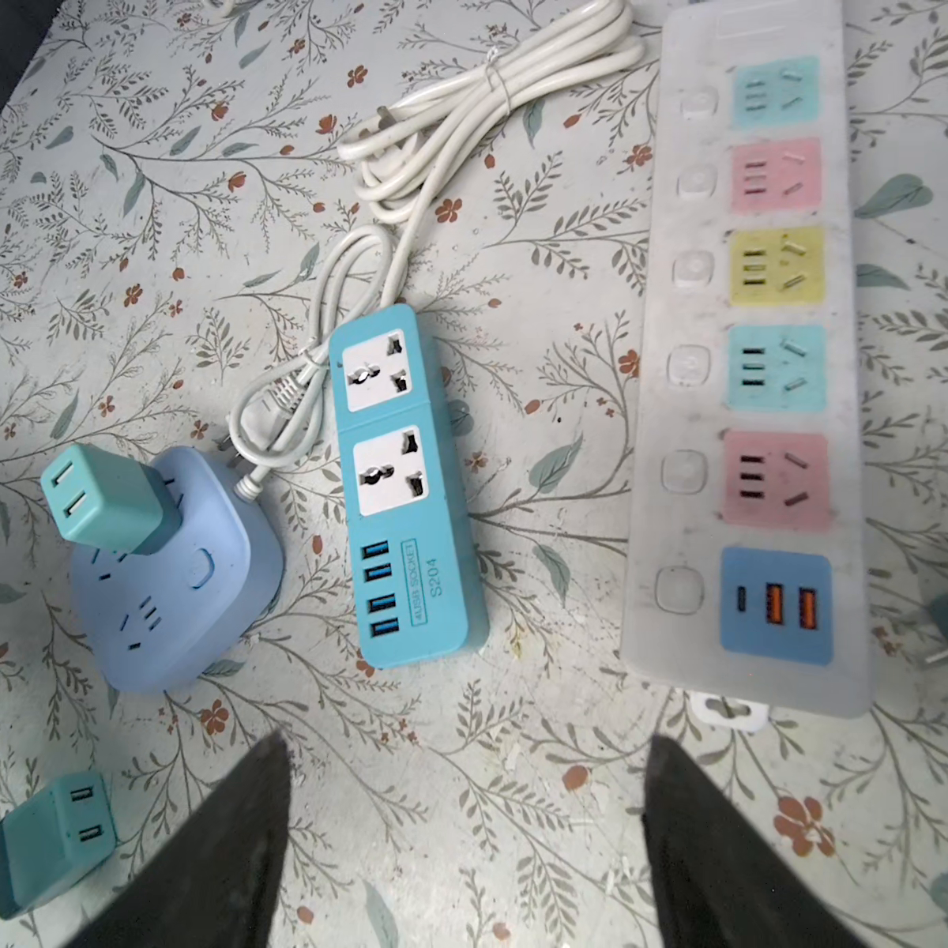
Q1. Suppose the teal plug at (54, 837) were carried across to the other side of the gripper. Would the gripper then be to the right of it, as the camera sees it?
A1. no

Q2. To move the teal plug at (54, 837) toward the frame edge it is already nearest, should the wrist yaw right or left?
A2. right

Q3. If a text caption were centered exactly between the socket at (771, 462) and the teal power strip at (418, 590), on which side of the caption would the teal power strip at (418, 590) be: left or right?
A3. left

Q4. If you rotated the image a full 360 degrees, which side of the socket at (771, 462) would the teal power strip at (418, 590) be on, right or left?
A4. left

